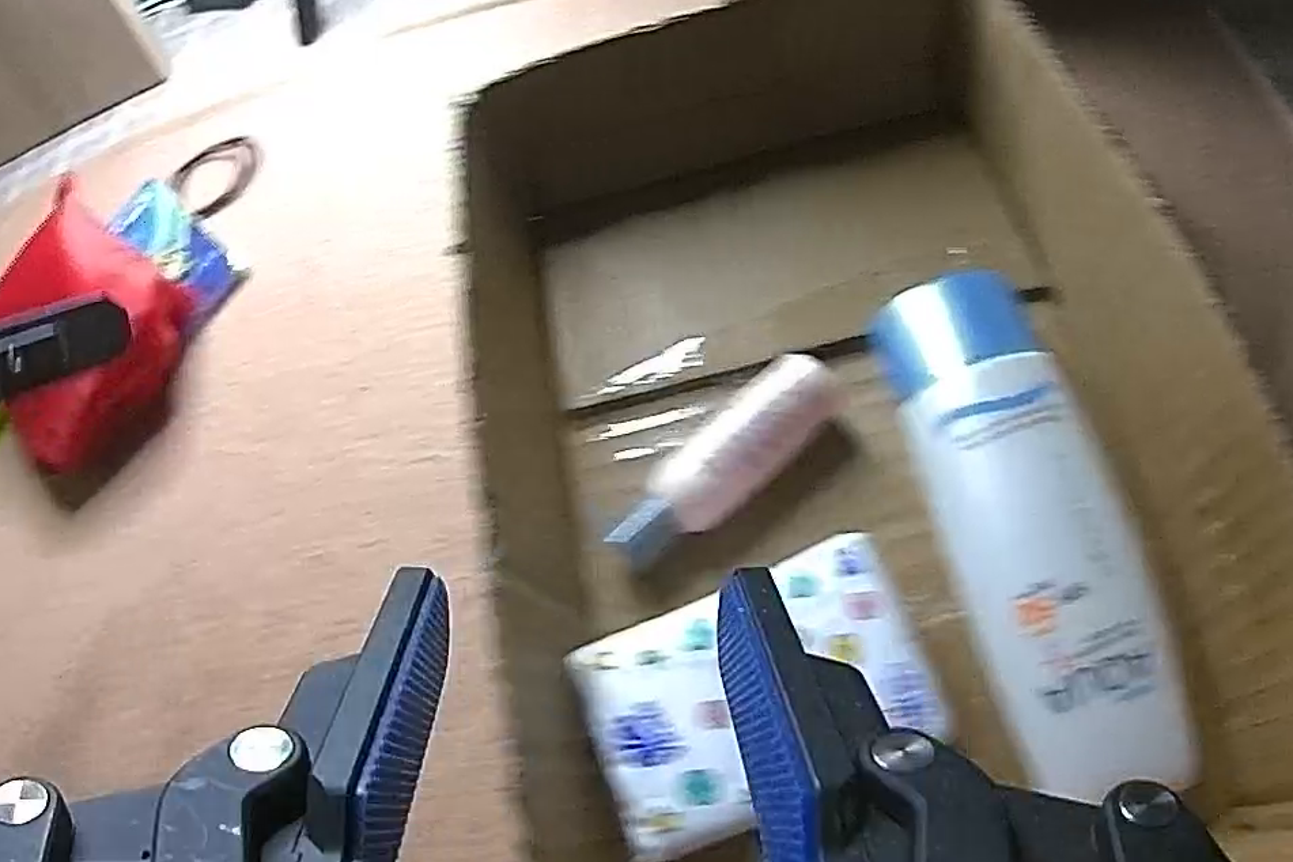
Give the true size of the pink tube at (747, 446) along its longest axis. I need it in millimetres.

around 73 mm

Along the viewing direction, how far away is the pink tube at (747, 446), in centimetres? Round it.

around 21 cm

